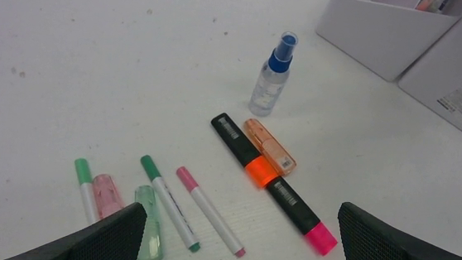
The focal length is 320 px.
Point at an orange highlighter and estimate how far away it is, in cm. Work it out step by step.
Position in the image: (269, 145)
Edges: (246, 120), (291, 172)
Size in the image = √((291 - 246)² + (172 - 120)²) = 69 px
Actual size ≈ 8.7 cm
Distance = focal length × actual size / size in the image = 320 × 8.7 / 69 = 40.3 cm
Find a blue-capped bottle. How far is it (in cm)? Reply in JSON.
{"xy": [273, 78], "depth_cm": 35.0}
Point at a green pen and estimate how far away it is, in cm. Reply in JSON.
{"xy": [170, 201], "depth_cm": 35.7}
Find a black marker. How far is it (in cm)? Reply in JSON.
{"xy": [272, 183], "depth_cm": 38.6}
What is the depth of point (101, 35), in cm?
42.0
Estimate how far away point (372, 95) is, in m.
0.474
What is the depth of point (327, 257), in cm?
38.1
